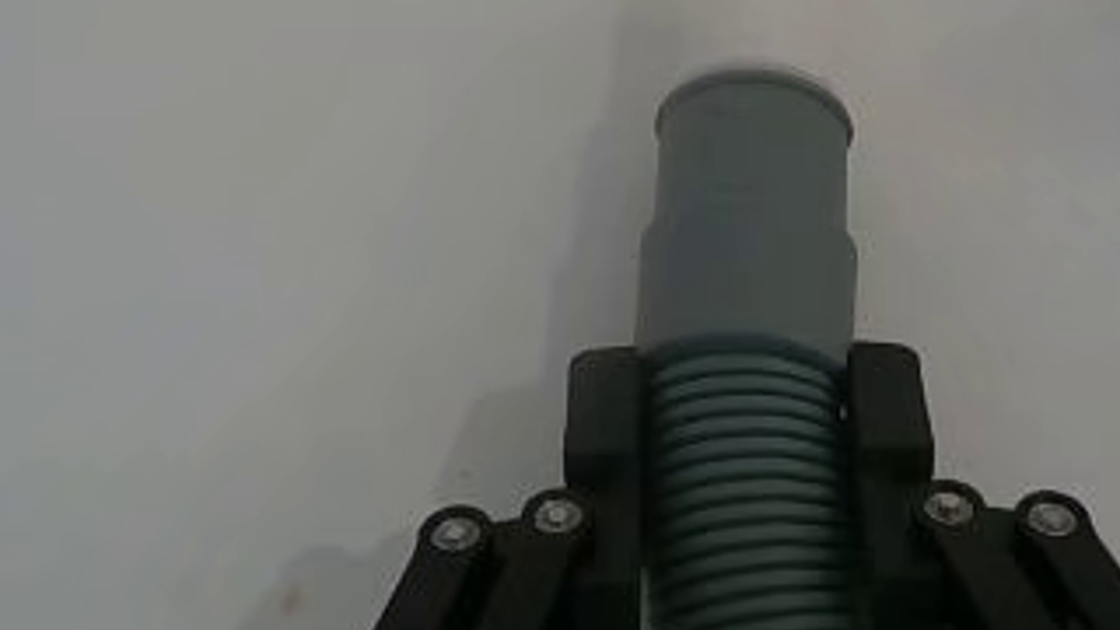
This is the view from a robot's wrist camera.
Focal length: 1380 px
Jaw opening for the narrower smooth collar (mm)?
Around 22 millimetres.

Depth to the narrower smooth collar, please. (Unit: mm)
Around 152 millimetres.

